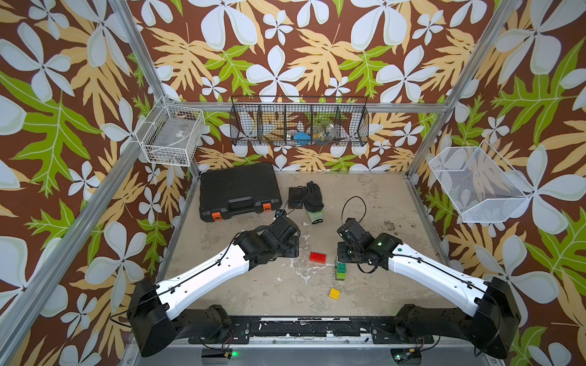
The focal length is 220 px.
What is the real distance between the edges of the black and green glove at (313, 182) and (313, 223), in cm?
23.4
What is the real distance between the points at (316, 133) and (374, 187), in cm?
46.2
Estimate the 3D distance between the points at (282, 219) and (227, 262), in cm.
17.1
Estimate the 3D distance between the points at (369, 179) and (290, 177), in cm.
42.8
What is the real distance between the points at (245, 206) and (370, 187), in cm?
64.5
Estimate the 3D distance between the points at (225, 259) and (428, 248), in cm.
86.8
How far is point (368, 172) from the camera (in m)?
1.273
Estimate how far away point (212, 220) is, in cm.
101.2
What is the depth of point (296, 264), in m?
0.907
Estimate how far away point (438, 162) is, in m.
1.039
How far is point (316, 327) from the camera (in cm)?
77.0
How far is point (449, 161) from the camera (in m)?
0.974
